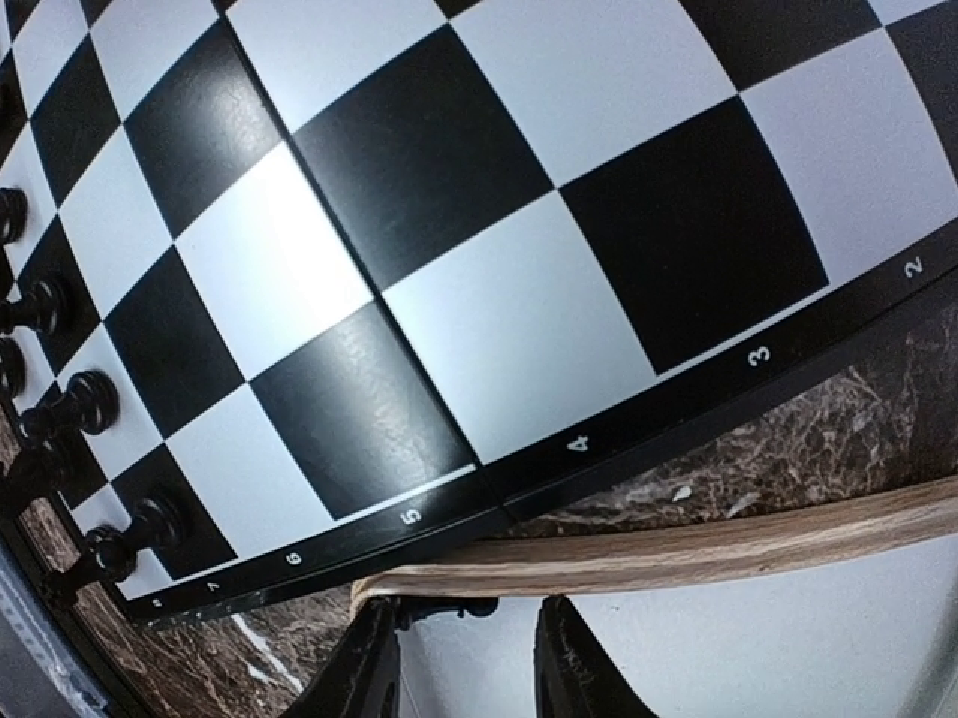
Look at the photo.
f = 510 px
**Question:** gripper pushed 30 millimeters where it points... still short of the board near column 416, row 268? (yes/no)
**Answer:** no

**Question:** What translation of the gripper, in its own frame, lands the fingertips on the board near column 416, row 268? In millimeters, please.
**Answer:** left by 8 millimeters, up by 66 millimeters, forward by 14 millimeters

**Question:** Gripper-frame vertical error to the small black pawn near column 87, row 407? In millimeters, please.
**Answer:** up by 36 millimeters

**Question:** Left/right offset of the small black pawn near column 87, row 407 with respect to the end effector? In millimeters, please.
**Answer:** left by 88 millimeters

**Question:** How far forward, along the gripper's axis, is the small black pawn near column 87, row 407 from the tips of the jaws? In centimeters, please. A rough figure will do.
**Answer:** around 2 centimeters

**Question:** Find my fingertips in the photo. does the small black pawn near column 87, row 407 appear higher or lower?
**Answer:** higher

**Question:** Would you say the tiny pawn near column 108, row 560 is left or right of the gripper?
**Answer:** left

